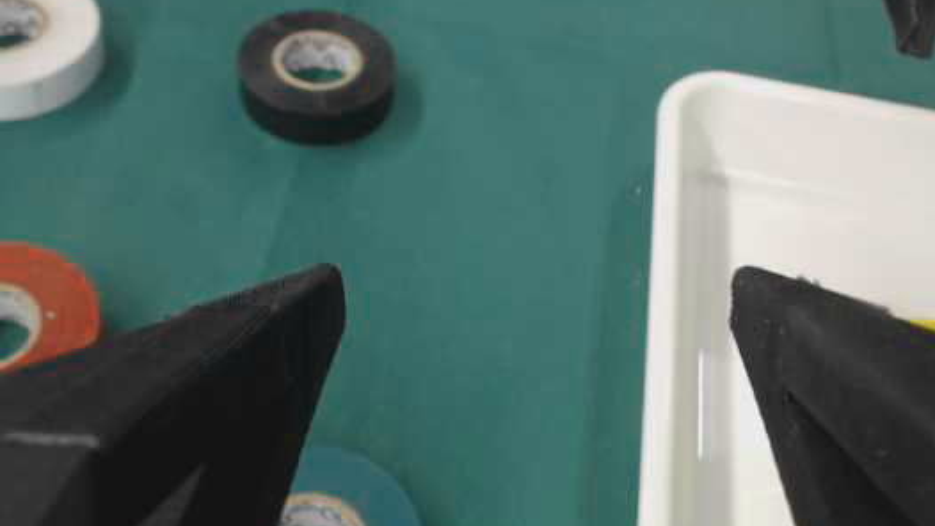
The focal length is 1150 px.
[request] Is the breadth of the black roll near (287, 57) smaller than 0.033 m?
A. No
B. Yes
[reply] A
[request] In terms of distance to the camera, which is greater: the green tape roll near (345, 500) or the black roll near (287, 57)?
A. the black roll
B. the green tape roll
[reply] A
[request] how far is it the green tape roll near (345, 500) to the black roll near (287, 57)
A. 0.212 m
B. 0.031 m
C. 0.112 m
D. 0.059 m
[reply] A
